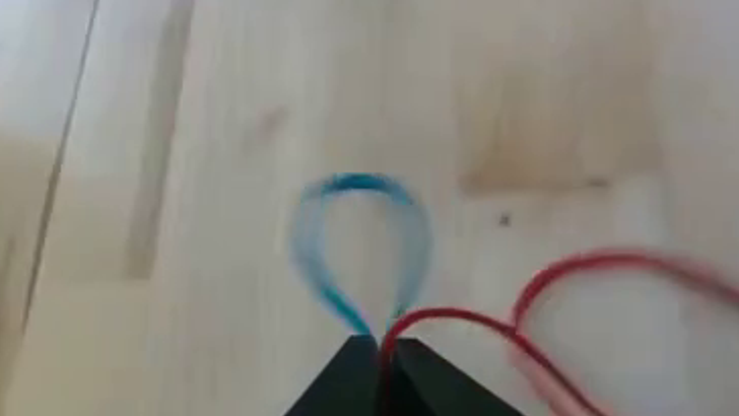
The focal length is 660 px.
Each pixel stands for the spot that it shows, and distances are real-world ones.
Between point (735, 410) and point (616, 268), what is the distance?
3.5 centimetres

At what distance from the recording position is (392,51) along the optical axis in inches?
7.39

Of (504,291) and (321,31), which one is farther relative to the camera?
(321,31)

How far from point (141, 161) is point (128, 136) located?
0.012 m

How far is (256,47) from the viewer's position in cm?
20.6

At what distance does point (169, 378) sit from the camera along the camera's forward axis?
0.166 meters

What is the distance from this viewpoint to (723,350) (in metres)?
0.130

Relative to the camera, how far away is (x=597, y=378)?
13.5 centimetres

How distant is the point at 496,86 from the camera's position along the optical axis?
172mm

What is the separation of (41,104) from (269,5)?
90 millimetres

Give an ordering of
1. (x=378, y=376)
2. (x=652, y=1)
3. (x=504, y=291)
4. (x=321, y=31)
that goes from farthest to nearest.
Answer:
1. (x=321, y=31)
2. (x=652, y=1)
3. (x=504, y=291)
4. (x=378, y=376)

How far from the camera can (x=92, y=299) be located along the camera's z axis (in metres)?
0.184

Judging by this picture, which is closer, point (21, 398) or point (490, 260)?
point (490, 260)

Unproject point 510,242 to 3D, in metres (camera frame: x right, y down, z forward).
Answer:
(0.032, 0.008, 0.153)

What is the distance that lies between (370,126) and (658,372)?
9.2cm

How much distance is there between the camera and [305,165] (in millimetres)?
181

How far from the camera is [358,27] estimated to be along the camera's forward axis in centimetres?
19.6

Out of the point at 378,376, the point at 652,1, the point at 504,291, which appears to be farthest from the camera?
the point at 652,1

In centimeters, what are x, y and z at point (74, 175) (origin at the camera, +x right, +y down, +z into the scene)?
(-9.6, -1.1, 20.8)

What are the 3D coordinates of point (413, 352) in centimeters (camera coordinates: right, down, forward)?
(0.6, 2.2, 9.9)

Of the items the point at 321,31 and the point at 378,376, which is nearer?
the point at 378,376

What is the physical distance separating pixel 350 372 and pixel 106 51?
184mm
